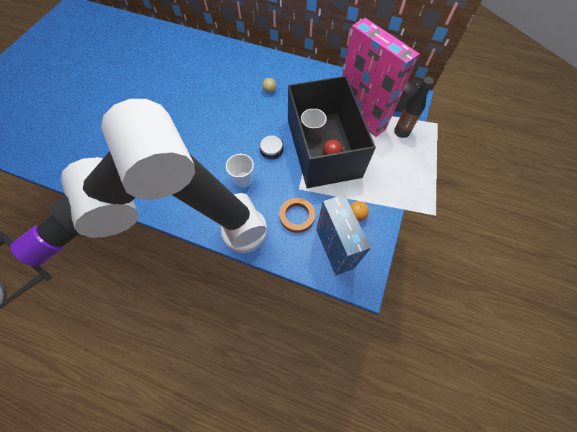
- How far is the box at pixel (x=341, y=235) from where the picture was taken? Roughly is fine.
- 723 mm
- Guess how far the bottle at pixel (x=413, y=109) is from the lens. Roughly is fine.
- 972 mm
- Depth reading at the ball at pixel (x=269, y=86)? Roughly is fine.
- 1140 mm
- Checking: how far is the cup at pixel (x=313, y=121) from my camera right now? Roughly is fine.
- 1081 mm
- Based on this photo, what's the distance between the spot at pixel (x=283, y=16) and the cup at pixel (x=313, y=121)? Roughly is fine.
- 533 mm
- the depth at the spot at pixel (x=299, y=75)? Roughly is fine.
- 1229 mm
